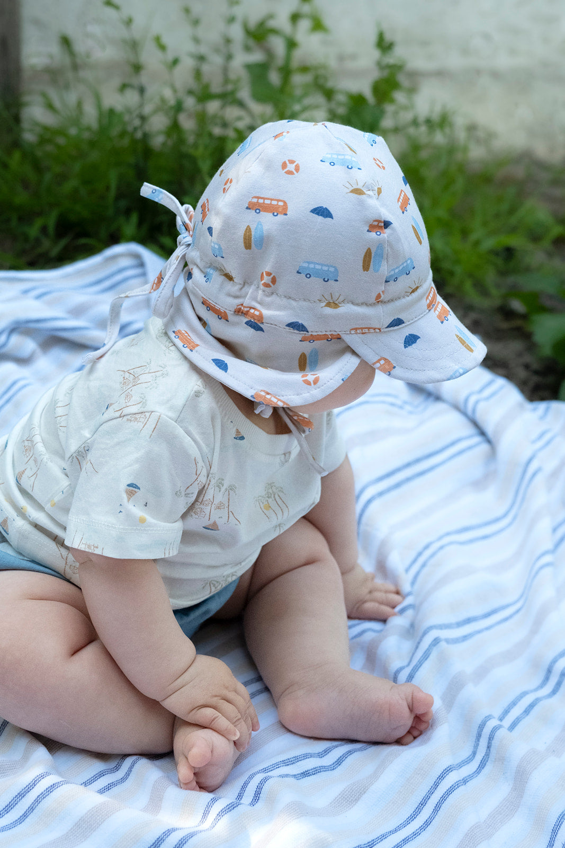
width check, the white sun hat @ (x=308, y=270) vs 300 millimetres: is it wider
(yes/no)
No
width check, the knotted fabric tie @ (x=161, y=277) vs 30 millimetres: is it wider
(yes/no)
No
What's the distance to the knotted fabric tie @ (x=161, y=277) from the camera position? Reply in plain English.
The depth is 865 millimetres.
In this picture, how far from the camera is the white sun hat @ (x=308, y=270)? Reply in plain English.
Estimated at 772 millimetres.
